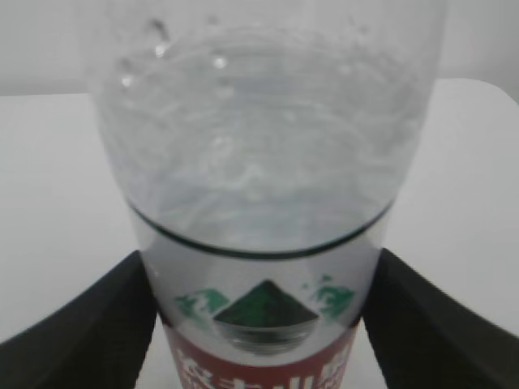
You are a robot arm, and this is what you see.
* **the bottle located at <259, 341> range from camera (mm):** 84
